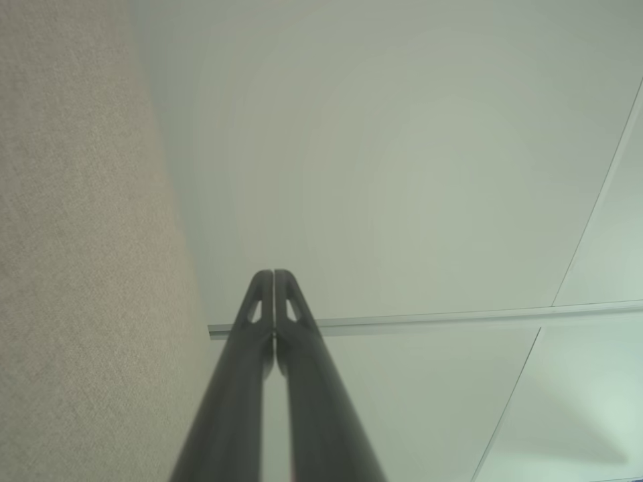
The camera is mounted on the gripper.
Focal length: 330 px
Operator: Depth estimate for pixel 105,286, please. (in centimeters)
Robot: 21
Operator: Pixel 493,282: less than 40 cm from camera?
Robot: nope
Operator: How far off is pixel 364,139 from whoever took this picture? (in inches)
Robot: 27
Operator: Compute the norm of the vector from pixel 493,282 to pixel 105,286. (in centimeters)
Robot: 92
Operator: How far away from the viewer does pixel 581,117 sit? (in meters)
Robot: 0.70
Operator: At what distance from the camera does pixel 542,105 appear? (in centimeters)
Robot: 69
